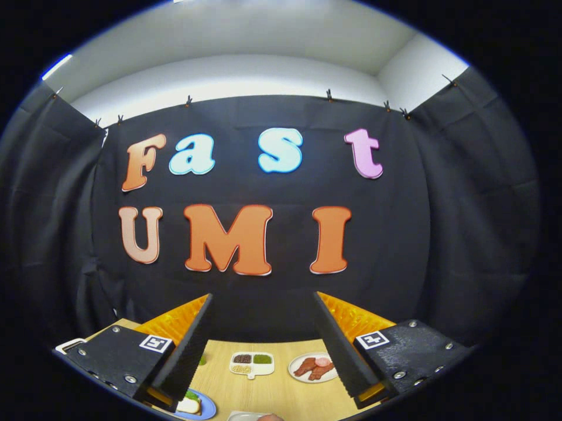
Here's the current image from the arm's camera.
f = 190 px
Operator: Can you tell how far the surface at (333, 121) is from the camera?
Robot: ~75.7 centimeters
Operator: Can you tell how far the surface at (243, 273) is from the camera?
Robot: ~65.2 centimeters
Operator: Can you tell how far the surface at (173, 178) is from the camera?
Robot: ~70.8 centimeters
